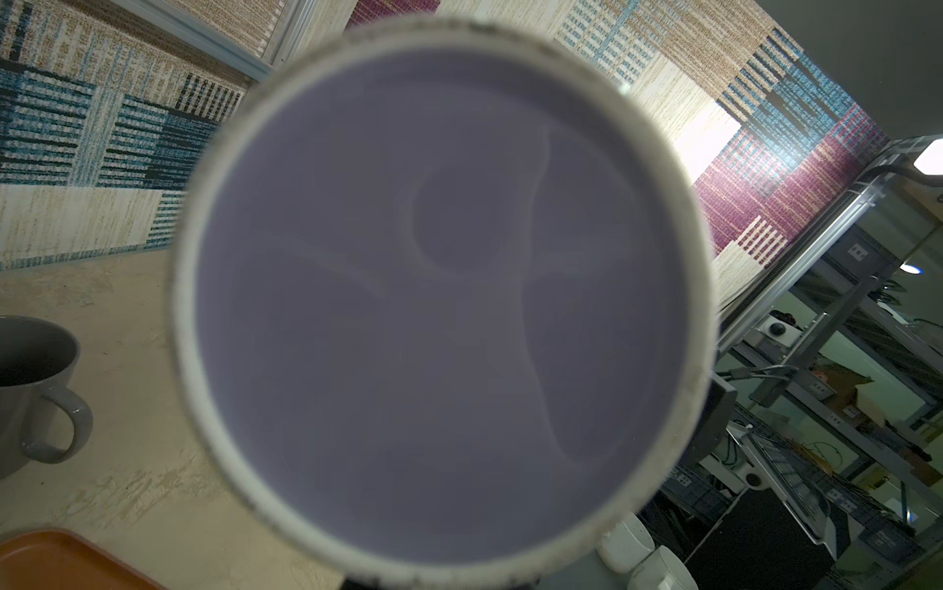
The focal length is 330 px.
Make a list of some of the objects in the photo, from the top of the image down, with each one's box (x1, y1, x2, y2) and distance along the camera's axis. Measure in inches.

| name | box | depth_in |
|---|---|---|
| white camera | [755, 316, 802, 348] | 24.6 |
| white cup | [597, 515, 655, 573] | 27.3 |

